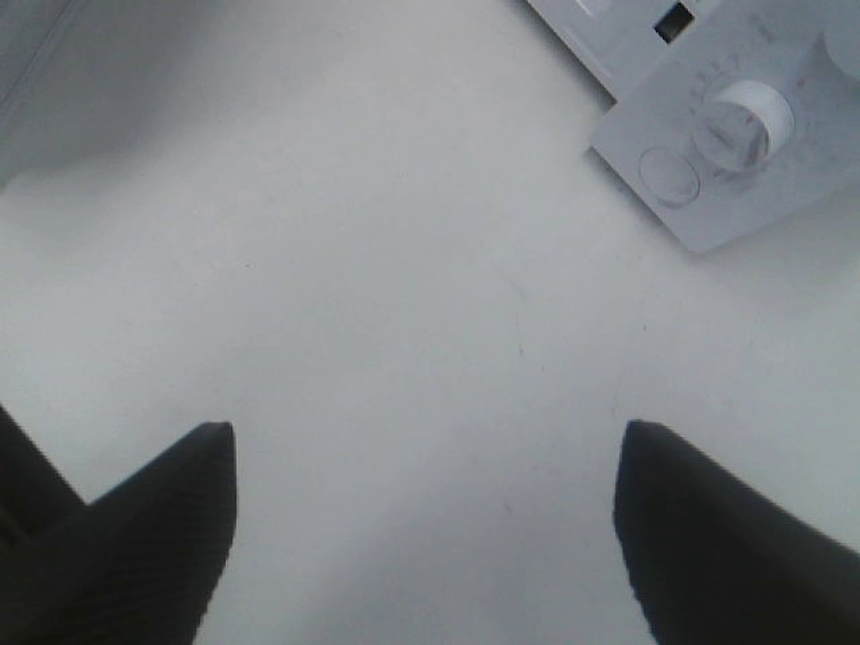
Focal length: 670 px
In the end effector frame, the vertical misalignment between the approach axis and the round button near column 667, row 174 is 0.005 m up.
The forward distance from the fingertips along the gripper's axis to the round button near column 667, row 174 is 0.254 m.
With the gripper as reference, the round button near column 667, row 174 sits to the right.
